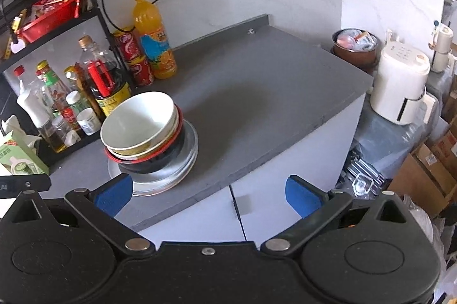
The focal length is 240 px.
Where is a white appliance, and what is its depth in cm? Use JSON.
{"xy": [399, 93], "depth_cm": 63.8}
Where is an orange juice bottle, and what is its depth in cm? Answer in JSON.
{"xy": [147, 18], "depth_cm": 63.1}
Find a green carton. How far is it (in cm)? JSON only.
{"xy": [14, 155], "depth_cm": 46.2}
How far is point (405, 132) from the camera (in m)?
0.671
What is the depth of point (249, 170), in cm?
48.1
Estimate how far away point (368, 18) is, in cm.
93.7
